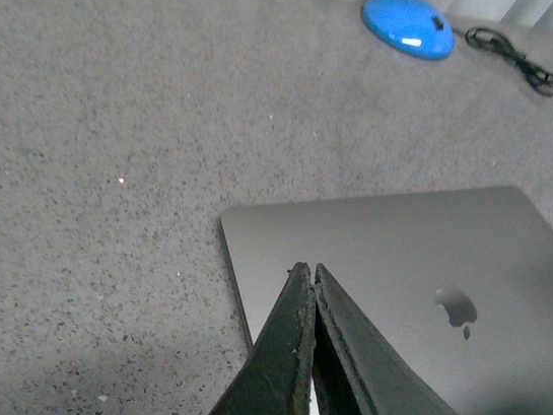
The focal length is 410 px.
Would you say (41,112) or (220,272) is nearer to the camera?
(220,272)

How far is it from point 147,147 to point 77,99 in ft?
0.24

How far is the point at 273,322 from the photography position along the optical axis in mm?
76

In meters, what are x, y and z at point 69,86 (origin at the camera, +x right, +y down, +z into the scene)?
(-0.170, -0.099, 0.324)

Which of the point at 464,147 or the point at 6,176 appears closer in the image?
the point at 6,176

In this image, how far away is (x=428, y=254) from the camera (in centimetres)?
31.6

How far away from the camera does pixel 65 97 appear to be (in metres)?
0.32

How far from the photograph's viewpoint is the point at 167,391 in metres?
0.21

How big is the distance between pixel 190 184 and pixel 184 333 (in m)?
0.11

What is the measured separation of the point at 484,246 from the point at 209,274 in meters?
0.23

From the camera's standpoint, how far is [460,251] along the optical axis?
328 millimetres

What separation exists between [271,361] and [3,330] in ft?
0.67

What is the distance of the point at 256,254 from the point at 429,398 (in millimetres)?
209

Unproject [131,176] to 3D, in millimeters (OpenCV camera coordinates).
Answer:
(-105, -23, 288)

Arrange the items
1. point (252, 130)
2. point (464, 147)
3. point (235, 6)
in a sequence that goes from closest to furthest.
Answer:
point (252, 130) < point (464, 147) < point (235, 6)

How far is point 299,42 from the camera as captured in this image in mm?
474

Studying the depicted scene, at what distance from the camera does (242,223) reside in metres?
0.28

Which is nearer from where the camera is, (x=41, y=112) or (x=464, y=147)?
(x=41, y=112)

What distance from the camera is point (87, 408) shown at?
7.78 inches

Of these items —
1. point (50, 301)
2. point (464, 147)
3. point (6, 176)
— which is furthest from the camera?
point (464, 147)

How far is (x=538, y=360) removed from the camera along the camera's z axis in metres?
0.29

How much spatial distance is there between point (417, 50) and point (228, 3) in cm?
25.0

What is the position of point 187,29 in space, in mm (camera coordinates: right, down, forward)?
(-95, -188, 422)
